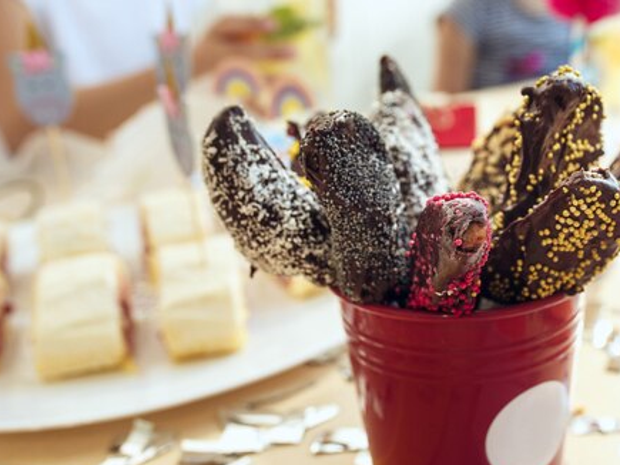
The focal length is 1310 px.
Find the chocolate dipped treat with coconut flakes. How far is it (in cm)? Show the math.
Position in the image: (408, 146)
Endpoints: (388, 57), (405, 248)
Size in the image = sqrt((405 - 388)^2 + (248 - 57)^2) = 192 px
True size ≈ 8.3 cm
Distance = focal length * true size / size in the image = 1310 * 8.3 / 192 = 56.6 cm
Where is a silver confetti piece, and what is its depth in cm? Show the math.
Position in the image: (230, 441)
Endpoints: (181, 448), (264, 437)
Size in the image = sqrt((264 - 181)^2 + (448 - 437)^2) = 84 px
True size ≈ 4.0 cm
Distance = focal length * true size / size in the image = 1310 * 4.0 / 84 = 62.4 cm
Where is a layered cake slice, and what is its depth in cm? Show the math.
Position in the image: (81, 315)
Endpoints: (69, 375), (96, 253)
Size in the image = sqrt((96 - 69)^2 + (375 - 253)^2) = 125 px
True size ≈ 6.9 cm
Distance = focal length * true size / size in the image = 1310 * 6.9 / 125 = 72.3 cm
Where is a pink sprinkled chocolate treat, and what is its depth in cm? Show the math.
Position in the image: (449, 254)
Endpoints: (436, 311), (462, 193)
Size in the image = sqrt((462 - 436)^2 + (311 - 193)^2) = 121 px
True size ≈ 4.5 cm
Distance = focal length * true size / size in the image = 1310 * 4.5 / 121 = 48.7 cm
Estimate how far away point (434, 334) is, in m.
0.523
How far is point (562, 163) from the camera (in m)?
0.545
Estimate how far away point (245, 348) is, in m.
0.722
